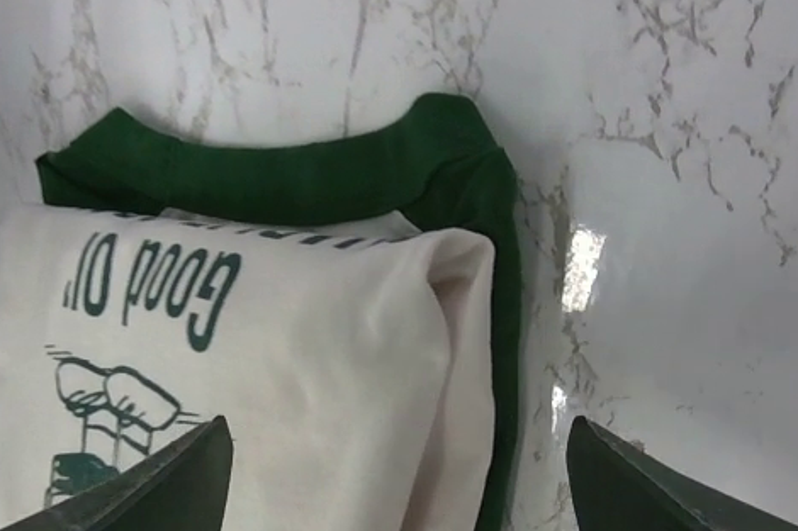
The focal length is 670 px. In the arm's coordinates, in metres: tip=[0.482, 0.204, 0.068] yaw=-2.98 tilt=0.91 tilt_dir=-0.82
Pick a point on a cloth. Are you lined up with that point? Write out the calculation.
Cloth: pixel (338, 346)
Going straight down, the gripper lands at: (434, 425)
Error right in the image ≈ -0.022 m
Error up in the image ≈ 0.019 m
Image right, in the arm's axes = (cos(yaw), sin(yaw)) = (cos(-2.98), sin(-2.98)) = (-0.987, -0.161)
Image up, in the arm's axes = (-sin(yaw), cos(yaw)) = (0.161, -0.987)
Move = error right × image right + error up × image up = -0.022 × (-0.987, -0.161) + 0.019 × (0.161, -0.987) = (0.025, -0.015) m
Goal = tip + move = (0.482, 0.204) + (0.025, -0.015) = (0.507, 0.189) m
Distance to move = √(0.025² + (-0.015)²) = 0.029 m
Lined up (within 0.02 m)? 0.029 ≥ 0.02, so no
